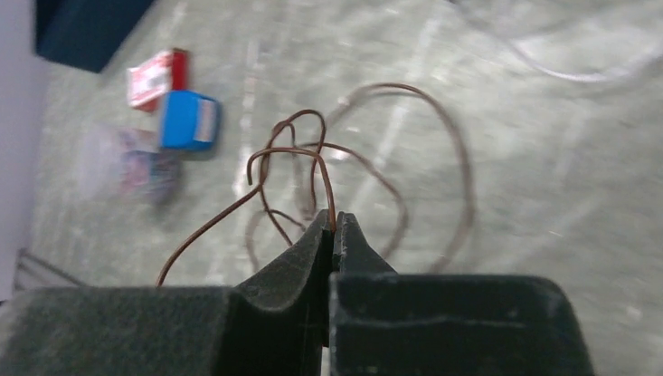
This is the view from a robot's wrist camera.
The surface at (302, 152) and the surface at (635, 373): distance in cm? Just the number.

17.0

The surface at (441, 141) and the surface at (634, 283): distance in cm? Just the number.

8.6

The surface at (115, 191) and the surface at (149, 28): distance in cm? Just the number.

17.9

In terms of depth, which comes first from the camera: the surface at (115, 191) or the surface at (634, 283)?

surface at (634, 283)

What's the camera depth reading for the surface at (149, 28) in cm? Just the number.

38.1

